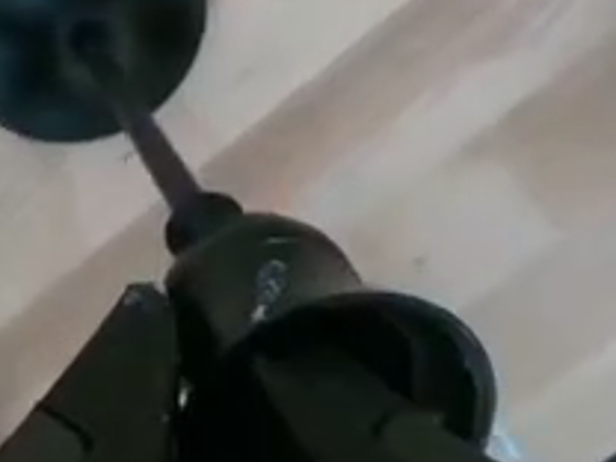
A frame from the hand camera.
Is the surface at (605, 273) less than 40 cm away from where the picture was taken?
Yes.
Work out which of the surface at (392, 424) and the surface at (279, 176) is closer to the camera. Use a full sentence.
Between the surface at (392, 424) and the surface at (279, 176), the one that comes first in depth is the surface at (392, 424).
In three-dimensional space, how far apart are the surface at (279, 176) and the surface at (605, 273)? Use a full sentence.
The distance separating the surface at (279, 176) and the surface at (605, 273) is roughly 10.7 cm.
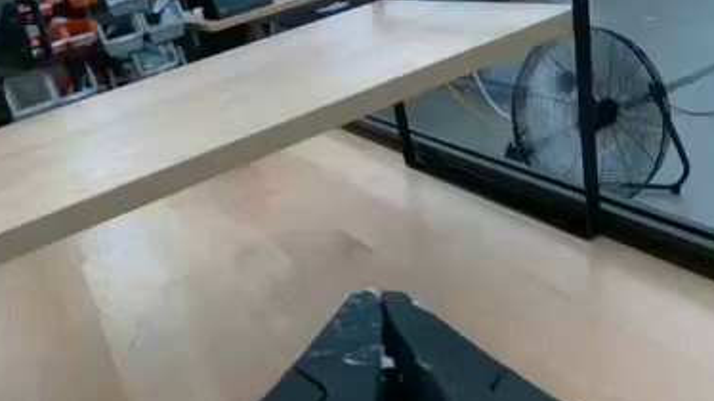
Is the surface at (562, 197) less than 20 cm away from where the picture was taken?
No.
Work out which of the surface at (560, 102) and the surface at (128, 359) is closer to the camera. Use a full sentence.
Between the surface at (560, 102) and the surface at (128, 359), the one that comes first in depth is the surface at (128, 359).
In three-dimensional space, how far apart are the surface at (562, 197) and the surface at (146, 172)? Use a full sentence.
The distance separating the surface at (562, 197) and the surface at (146, 172) is roughly 28.3 cm.
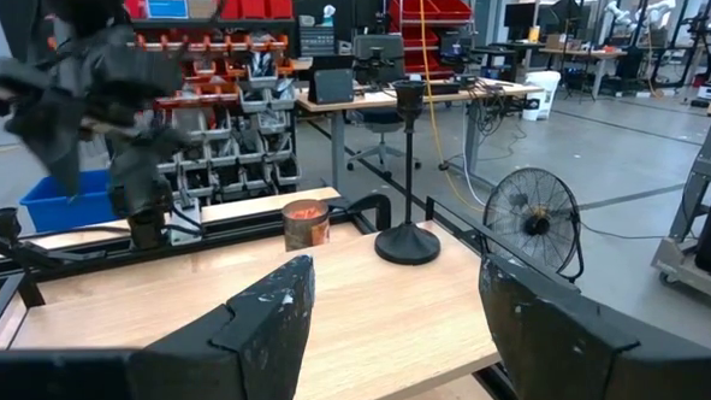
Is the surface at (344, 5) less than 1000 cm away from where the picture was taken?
Yes.
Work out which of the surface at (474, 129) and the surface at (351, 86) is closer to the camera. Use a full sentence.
Between the surface at (474, 129) and the surface at (351, 86), the one that comes first in depth is the surface at (351, 86).
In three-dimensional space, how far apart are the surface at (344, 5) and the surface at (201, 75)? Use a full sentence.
The distance separating the surface at (344, 5) and the surface at (201, 75) is roughly 329.5 cm.
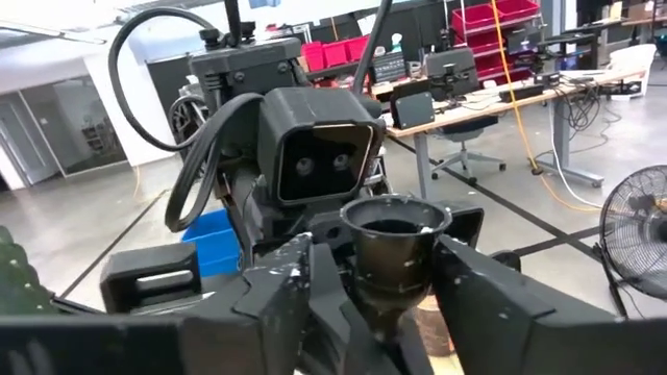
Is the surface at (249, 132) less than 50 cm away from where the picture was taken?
Yes.
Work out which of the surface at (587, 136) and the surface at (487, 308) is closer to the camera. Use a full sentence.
Between the surface at (587, 136) and the surface at (487, 308), the one that comes first in depth is the surface at (487, 308).
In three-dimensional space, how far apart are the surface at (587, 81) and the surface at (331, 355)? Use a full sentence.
The distance separating the surface at (587, 81) and the surface at (331, 355) is roughly 282.7 cm.
